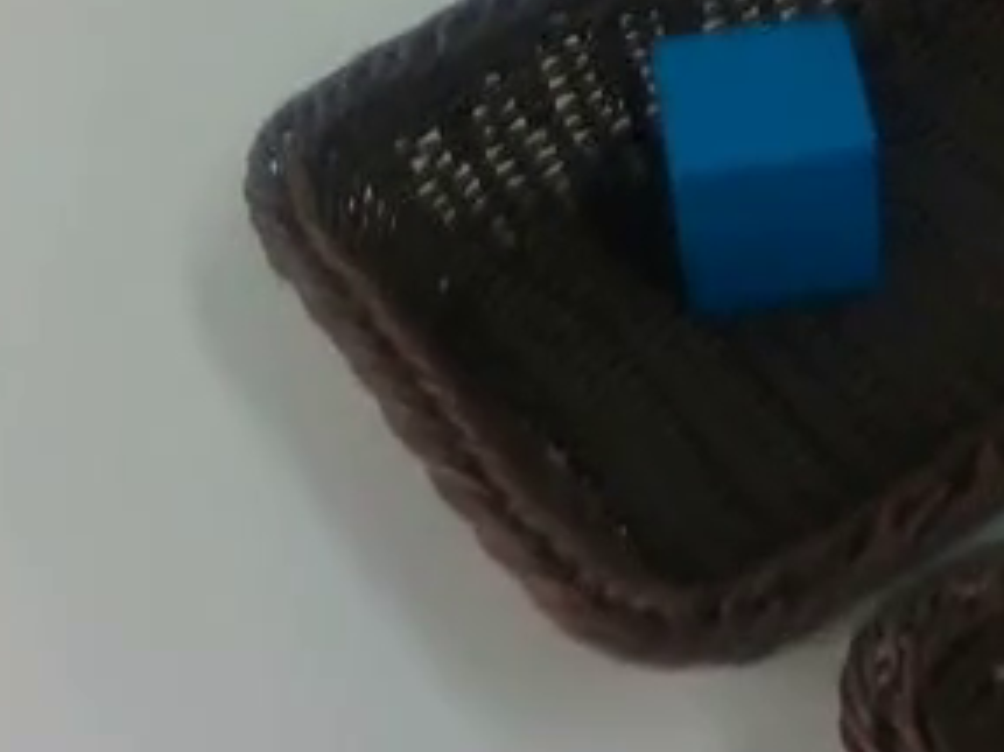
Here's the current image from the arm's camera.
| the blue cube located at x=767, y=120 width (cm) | 5 |
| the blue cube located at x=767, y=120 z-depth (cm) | 51 |
